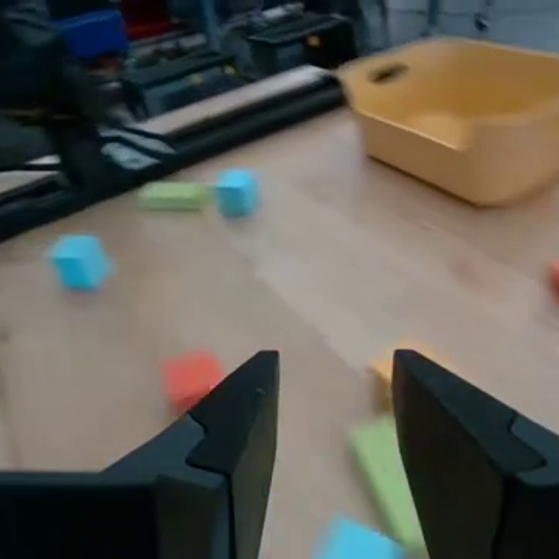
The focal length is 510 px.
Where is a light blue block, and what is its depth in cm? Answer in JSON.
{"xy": [78, 256], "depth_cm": 38.8}
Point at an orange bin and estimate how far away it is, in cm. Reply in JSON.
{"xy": [472, 107], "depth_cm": 51.7}
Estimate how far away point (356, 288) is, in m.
0.36
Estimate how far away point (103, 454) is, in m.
0.28
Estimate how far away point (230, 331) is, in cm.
34.2
